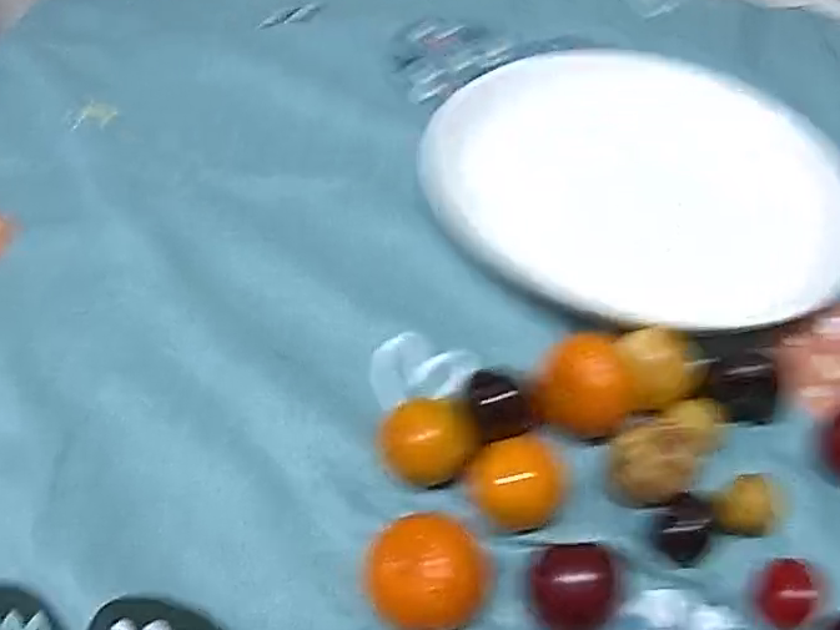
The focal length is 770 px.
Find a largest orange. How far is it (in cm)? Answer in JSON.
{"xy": [424, 574], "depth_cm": 27.2}
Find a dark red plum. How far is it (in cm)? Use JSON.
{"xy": [571, 586], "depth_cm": 27.4}
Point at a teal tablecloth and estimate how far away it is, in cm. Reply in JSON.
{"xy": [176, 378], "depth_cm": 34.9}
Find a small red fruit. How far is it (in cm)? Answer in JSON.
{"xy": [788, 591], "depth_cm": 28.2}
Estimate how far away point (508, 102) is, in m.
0.464
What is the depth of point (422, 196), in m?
0.429
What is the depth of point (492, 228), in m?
0.406
